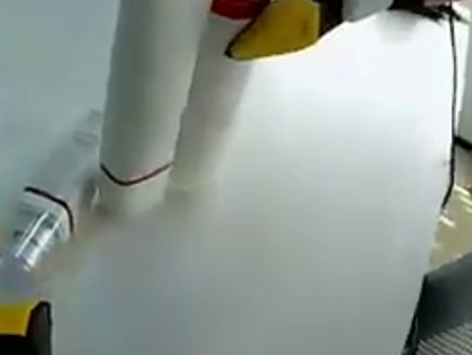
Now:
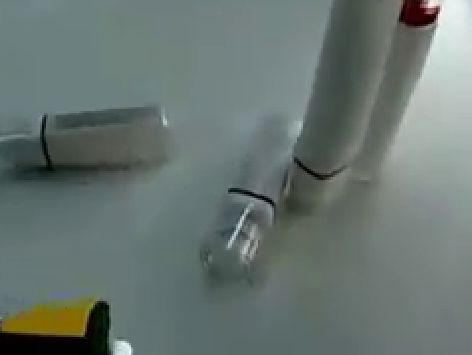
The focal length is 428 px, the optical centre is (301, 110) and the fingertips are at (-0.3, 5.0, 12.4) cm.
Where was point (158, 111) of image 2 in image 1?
out of view
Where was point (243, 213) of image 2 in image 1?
[40, 216]
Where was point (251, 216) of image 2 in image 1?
[46, 220]
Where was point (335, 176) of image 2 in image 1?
[142, 183]
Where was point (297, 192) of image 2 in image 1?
[106, 198]
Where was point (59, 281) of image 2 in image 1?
out of view
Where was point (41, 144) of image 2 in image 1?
out of view
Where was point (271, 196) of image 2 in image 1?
[66, 200]
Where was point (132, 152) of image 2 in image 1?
out of view
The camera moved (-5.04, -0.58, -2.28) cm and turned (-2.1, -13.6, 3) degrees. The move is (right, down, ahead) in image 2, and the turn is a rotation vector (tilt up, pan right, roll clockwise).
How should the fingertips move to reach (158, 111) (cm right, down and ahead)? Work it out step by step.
In image 1: out of view, so can't triangulate
Estimated depth ≈ 26.8 cm
Right of the camera ≈ -9.3 cm
Down from the camera ≈ 0.1 cm
From the fingertips = (right, down, depth) − fingertips = (-9.3, 0.1, 26.8) − (-0.3, 5.0, 12.4) = (-9.0, -4.9, 14.4) cm
If I closed now, would that point be between the fingertips? no
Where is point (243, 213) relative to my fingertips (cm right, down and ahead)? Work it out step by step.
In image 1: (40, 216)
Lens distortion: too large to triangulate
Estimated depth ≈ 22.0 cm
Right of the camera ≈ -3.1 cm
Down from the camera ≈ 5.4 cm
From the fingertips = (right, down, depth) − fingertips = (-3.1, 5.4, 22.0) − (-0.3, 5.0, 12.4) = (-2.8, 0.4, 9.6) cm
If I closed now, would that point be between the fingertips? no
